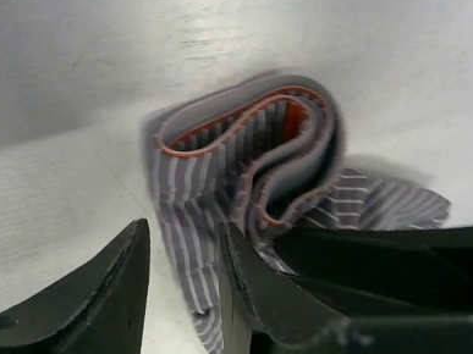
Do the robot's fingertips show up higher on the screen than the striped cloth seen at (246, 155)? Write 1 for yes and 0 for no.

0

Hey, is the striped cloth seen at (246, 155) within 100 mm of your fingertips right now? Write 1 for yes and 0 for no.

1

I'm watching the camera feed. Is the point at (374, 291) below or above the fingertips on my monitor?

below

